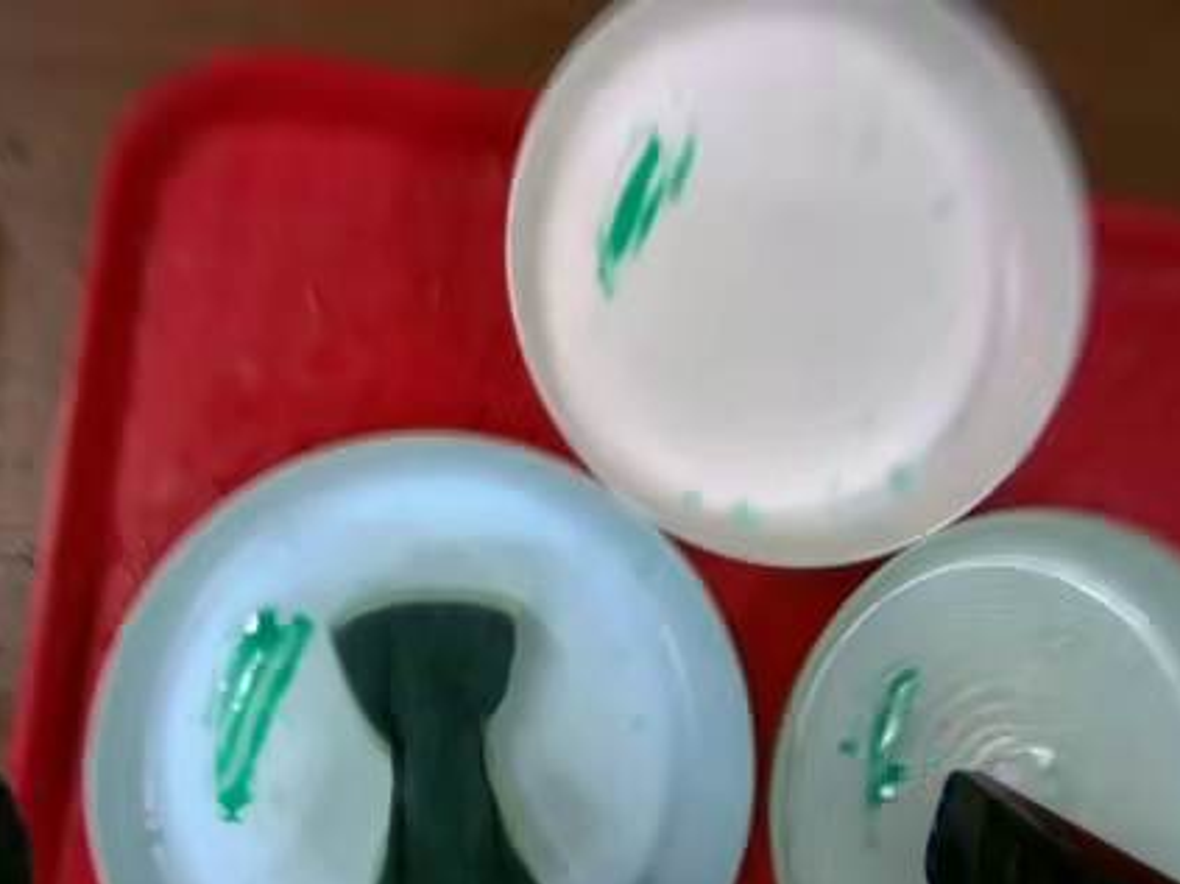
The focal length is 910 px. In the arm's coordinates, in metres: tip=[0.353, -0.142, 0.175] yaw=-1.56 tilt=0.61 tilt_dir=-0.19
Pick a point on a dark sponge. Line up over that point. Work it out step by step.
Dark sponge: at (439, 768)
Where the gripper would land: (398, 706)
Offset right in the picture ≈ 0.011 m
Offset up in the picture ≈ -0.016 m
Picture right, in the arm's axes = (cos(yaw), sin(yaw)) = (cos(-1.56), sin(-1.56)) = (0.011, -1.000)
Picture up, in the arm's axes = (-sin(yaw), cos(yaw)) = (1.000, 0.011)
Move = offset right × picture right + offset up × picture up = 0.011 × (0.011, -1.000) + (-0.016) × (1.000, 0.011) = (-0.016, -0.011) m
New position = tip + move = (0.353, -0.142) + (-0.016, -0.011) = (0.337, -0.153) m
Distance to move = √((-0.016)² + (-0.011)²) = 0.019 m
Lined up already (within 0.02 m)? 0.019 < 0.02, so yes
